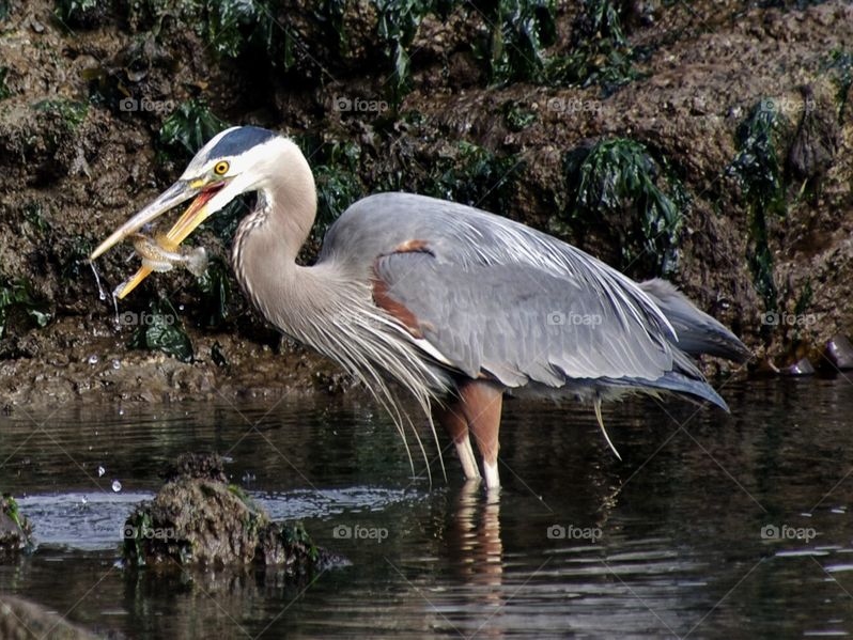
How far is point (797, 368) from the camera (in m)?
11.141
